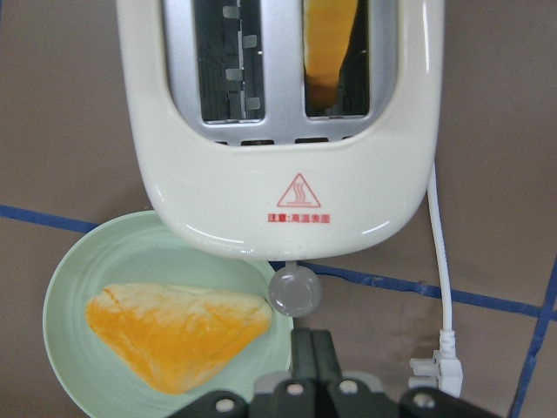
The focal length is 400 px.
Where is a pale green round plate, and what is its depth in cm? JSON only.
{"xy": [132, 248], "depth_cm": 32.3}
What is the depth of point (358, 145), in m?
0.159
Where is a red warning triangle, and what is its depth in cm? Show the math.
Position in the image: (298, 195)
Endpoints: (298, 206), (299, 173)
Apparent span = √((299 - 298)² + (206 - 173)²) = 33 px
Physical span ≈ 1.3 cm
Distance from the camera = focal length × physical span / apparent span = 400 × 1.3 / 33 = 15.8 cm
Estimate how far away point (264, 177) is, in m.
0.161
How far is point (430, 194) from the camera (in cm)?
31.6
